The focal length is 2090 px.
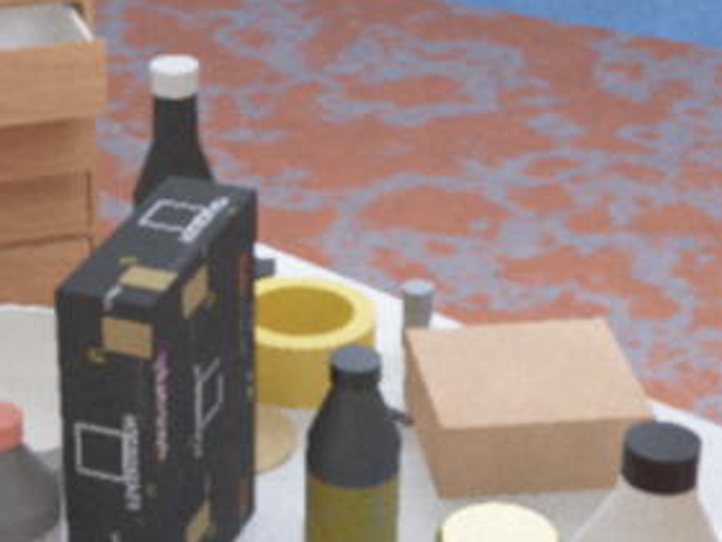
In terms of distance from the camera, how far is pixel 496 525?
3.572 feet

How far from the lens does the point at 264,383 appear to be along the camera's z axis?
1421 mm

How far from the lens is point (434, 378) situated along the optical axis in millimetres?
1360

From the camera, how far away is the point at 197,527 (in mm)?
1207

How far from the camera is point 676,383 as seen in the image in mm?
2941

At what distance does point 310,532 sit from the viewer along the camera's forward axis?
1.182 metres

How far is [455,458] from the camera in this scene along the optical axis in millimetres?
1316

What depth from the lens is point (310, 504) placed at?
1.174m
